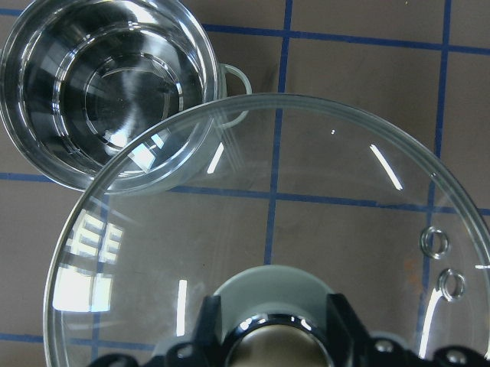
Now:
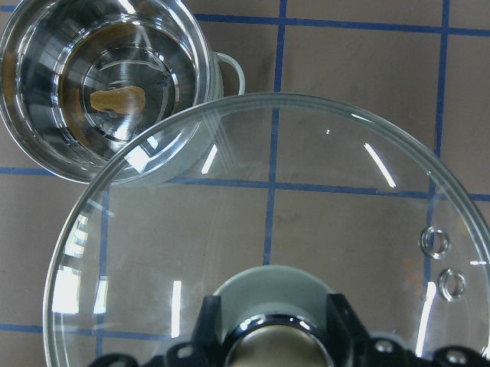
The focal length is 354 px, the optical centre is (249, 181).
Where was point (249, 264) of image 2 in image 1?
hidden
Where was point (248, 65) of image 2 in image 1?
[253, 77]
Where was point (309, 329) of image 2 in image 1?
moved
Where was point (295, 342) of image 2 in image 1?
moved
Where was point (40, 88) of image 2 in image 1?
[42, 95]
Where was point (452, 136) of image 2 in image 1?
[450, 151]
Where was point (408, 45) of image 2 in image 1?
[409, 61]
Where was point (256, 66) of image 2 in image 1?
[259, 77]
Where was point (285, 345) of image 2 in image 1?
moved
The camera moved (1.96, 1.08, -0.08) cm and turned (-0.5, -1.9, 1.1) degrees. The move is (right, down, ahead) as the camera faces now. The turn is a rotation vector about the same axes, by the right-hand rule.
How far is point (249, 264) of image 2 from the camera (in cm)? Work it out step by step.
In image 1: hidden, so can't triangulate
Depth by eye ≈ 49.4 cm
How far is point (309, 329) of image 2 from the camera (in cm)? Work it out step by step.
In image 1: it moved, so can't triangulate
Depth by eye ≈ 13.1 cm
